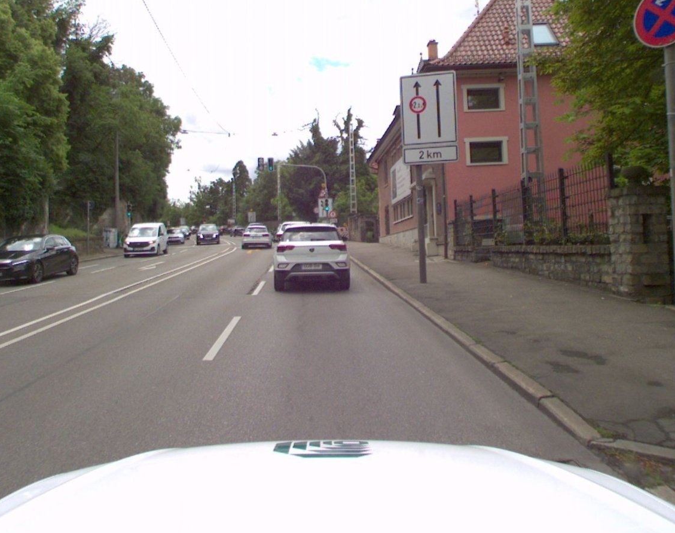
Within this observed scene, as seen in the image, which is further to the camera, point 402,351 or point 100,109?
point 100,109

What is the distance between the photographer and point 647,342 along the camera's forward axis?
20.9 feet

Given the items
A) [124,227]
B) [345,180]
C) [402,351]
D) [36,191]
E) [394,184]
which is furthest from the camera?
[345,180]

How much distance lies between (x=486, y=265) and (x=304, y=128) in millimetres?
41705

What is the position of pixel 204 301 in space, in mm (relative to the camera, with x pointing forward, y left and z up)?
(11680, 2709, -673)

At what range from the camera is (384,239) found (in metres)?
35.8

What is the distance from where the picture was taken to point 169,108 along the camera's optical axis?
6123 centimetres

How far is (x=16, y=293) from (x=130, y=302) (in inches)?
173

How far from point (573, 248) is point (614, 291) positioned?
1.55m

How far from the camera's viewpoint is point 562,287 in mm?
10887

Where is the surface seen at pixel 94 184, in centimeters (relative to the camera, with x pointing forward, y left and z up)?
(3946, 1710, 572)

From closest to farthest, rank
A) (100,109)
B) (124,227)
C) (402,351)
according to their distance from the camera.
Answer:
(402,351) < (100,109) < (124,227)

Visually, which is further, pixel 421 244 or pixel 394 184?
pixel 394 184

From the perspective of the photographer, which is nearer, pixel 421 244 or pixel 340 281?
pixel 340 281

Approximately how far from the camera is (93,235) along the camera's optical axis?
33088 mm

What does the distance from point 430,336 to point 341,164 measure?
48580 mm

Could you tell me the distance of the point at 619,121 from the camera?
839cm

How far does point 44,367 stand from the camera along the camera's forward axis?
6.34 metres

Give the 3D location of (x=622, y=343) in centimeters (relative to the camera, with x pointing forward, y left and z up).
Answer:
(639, -301, -79)

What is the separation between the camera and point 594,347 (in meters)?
6.32

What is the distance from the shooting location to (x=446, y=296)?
10760mm

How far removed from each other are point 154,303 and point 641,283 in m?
8.67

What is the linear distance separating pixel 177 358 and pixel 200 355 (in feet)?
0.84
